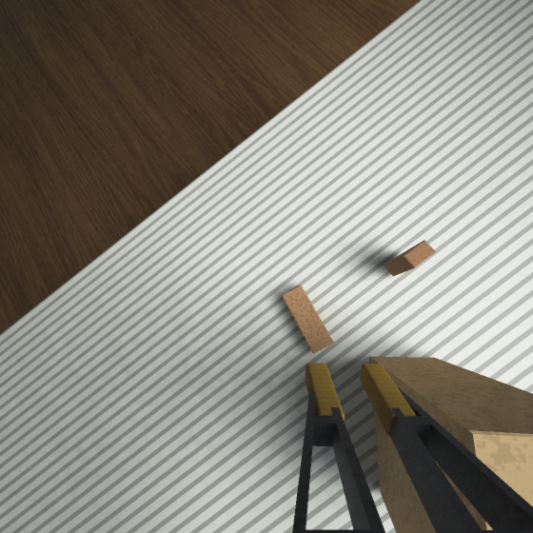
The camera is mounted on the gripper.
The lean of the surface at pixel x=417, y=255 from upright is 90°.
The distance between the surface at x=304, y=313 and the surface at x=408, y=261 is 104 millimeters.
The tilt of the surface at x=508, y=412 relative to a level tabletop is 90°.
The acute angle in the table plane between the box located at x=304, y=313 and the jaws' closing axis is 61°.
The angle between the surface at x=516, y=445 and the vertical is 90°.
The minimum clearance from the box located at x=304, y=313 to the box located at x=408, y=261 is 85 millimeters.
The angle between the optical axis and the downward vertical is 14°.
